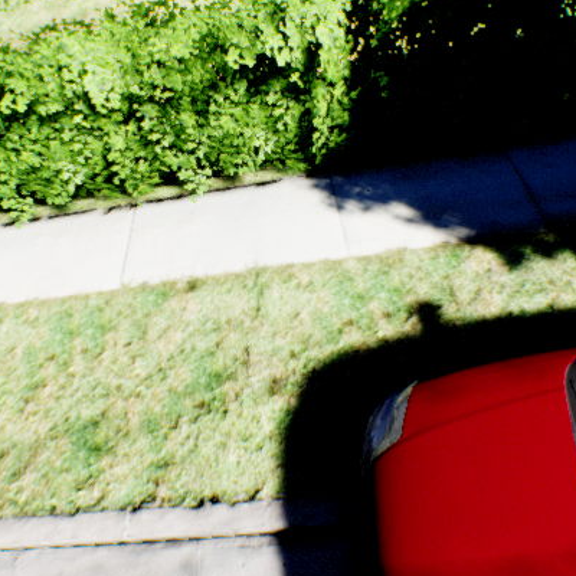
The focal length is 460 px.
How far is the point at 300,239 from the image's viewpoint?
4515 mm

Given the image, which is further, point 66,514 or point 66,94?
point 66,94

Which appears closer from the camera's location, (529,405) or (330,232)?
(529,405)

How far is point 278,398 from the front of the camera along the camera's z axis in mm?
3678

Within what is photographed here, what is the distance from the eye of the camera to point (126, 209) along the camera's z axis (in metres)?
5.06

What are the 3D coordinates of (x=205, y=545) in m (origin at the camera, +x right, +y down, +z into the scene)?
(-0.58, 1.72, 3.31)

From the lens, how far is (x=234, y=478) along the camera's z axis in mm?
3399

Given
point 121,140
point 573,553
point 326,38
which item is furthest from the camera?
point 121,140

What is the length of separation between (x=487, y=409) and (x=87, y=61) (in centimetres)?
399

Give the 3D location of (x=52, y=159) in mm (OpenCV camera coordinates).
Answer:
(-2490, -1363, 4528)

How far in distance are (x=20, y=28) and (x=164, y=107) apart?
711 centimetres

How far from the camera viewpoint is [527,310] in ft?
12.6

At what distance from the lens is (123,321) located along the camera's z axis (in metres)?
4.22

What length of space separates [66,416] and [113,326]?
0.85m

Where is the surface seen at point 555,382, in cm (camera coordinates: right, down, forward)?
(133, 45, 253)

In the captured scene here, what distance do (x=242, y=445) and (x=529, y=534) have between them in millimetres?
1880

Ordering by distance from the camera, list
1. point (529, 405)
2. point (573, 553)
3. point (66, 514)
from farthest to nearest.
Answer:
point (66, 514)
point (529, 405)
point (573, 553)

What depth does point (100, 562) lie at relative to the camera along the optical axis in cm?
331

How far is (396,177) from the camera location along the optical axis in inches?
190

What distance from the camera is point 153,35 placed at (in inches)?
167

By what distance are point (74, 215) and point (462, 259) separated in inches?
164

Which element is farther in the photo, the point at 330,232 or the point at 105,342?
the point at 330,232

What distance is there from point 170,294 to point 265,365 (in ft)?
3.91
